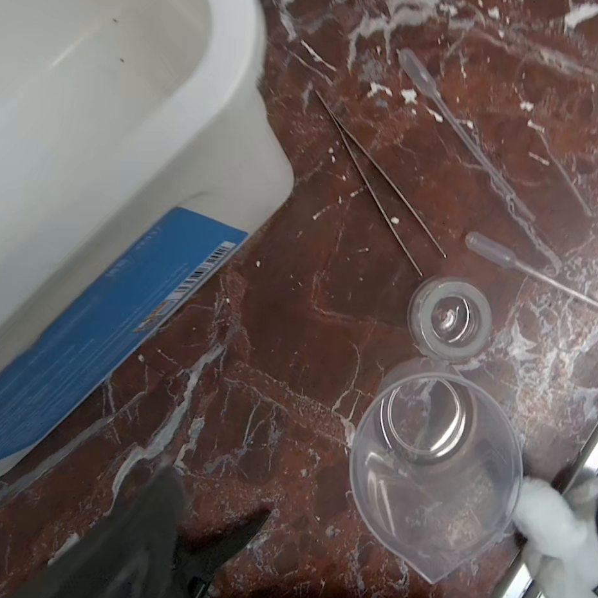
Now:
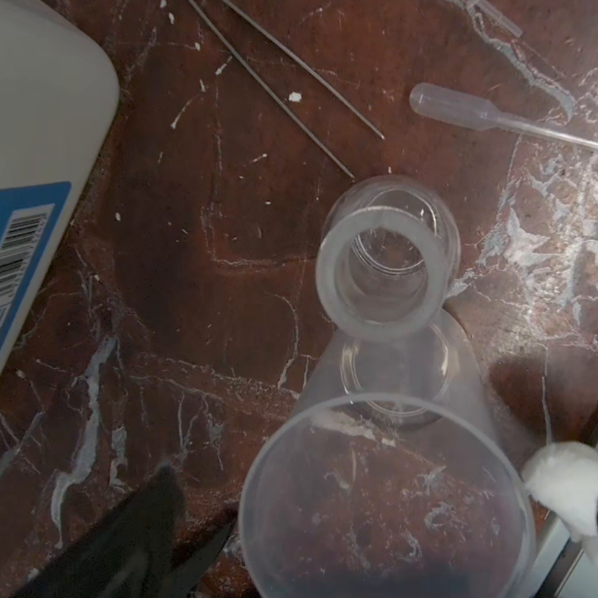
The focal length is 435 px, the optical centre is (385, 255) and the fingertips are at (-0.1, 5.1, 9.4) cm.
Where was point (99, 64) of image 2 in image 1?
[288, 172]
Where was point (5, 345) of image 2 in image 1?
[151, 331]
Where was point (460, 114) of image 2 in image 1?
[493, 255]
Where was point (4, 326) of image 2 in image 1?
[164, 315]
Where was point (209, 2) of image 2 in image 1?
[359, 157]
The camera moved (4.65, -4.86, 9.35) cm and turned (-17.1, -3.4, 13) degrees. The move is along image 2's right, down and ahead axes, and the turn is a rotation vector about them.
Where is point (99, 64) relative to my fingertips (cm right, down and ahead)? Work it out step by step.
Match in image 1: (288, 172)
Lens distortion: small
With the camera's turn undone = (288, 172) rotated by (17.1, 3.4, -13) degrees = (273, 53)
Parallax in x = 273 - 99 = 174 px
Pixels from centre = 273 - 385 = -112 px
Depth = (focal length × move right - pixels from centre × move ahead) / parallax = (435 × 4.65 - (-112) × 9.35) / 174 = (2022.75 - (-1047.2)) / 174 = 3069.95 / 174 = 17.6 cm
Right of the camera ≈ -11.6 cm
Down from the camera ≈ -7.3 cm
From the fingertips = (right, down, depth) - fingertips = (-11.6, -7.3, 17.6) - (-0.1, 5.1, 9.4) = (-11.5, -12.4, 8.2) cm
Is that point where the fingertips would close? no
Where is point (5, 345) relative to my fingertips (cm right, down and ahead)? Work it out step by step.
Match in image 1: (151, 331)
Lens distortion: small
With the camera's turn undone = (151, 331) rotated by (17.1, 3.4, -13) degrees = (196, 246)
Parallax in x = 196 - 5 = 191 px
Pixels from centre = 196 - 385 = -189 px
Depth = (focal length × move right - pixels from centre × move ahead) / parallax = (435 × 4.65 - (-189) × 9.35) / 191 = (2022.75 - (-1767.15)) / 191 = 3789.9 / 191 = 19.8 cm
Right of the camera ≈ -17.4 cm
Down from the camera ≈ 3.8 cm
From the fingertips = (right, down, depth) - fingertips = (-17.4, 3.8, 19.8) - (-0.1, 5.1, 9.4) = (-17.3, -1.3, 10.4) cm
Is that point where the fingertips would close? no
